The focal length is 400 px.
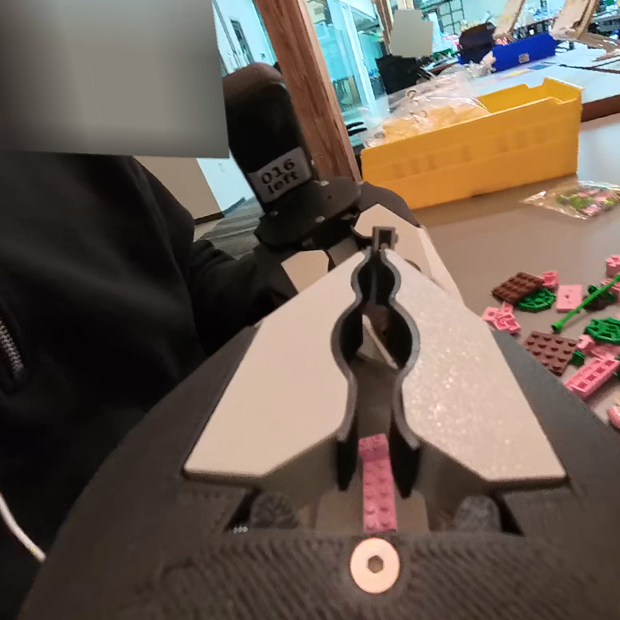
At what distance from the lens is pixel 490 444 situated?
0.215ft

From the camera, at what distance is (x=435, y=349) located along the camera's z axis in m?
0.09

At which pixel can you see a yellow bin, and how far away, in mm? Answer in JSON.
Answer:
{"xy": [468, 146], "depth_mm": 480}

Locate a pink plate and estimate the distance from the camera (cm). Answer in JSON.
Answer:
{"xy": [378, 483], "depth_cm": 21.6}

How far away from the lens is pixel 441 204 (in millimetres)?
540

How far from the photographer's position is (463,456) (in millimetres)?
65

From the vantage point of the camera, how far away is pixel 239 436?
0.07 m

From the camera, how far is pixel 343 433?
0.236 feet

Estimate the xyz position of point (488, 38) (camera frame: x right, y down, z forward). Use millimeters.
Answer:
(1122, -1668, 2220)

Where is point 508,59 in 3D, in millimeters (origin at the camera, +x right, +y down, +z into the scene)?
(944, -1171, 1678)

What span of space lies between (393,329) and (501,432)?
43mm

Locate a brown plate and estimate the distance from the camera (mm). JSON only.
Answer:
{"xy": [523, 286], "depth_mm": 295}

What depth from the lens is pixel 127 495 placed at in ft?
0.23

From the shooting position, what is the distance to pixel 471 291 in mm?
334
